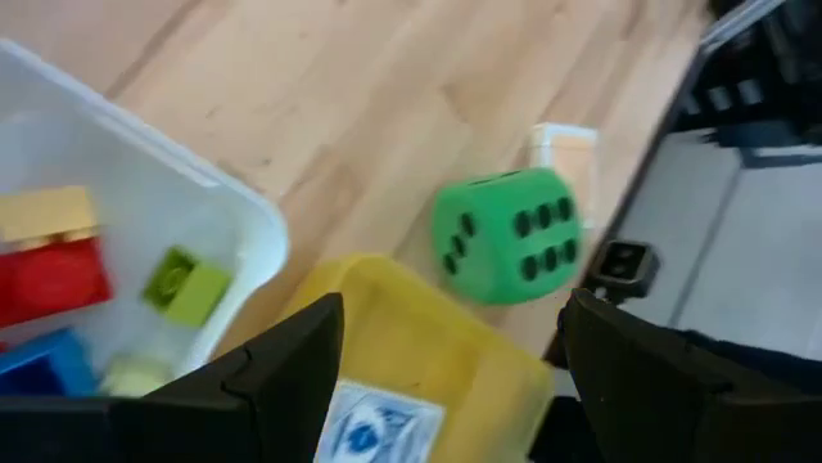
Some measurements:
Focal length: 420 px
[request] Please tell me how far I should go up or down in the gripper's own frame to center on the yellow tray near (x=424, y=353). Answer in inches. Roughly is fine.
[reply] Down 5 in
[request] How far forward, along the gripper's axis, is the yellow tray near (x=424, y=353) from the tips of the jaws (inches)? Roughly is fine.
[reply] About 7 in
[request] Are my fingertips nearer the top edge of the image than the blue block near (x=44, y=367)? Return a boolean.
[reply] True
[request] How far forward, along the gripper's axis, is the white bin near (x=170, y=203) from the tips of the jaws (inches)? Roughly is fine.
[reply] About 5 in
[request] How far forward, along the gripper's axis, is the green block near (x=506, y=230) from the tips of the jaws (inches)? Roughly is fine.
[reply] About 6 in
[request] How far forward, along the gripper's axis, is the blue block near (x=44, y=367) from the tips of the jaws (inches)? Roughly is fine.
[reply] About 2 in
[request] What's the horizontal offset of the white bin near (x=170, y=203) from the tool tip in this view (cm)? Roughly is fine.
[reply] Left 14 cm
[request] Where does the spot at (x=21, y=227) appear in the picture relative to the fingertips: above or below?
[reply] Above
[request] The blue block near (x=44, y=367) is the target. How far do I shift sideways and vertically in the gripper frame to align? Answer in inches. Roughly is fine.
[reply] Left 7 in and down 2 in
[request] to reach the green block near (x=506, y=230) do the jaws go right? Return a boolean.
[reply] True
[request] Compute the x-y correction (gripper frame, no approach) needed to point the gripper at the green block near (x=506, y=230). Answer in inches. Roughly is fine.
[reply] Right 2 in and down 1 in
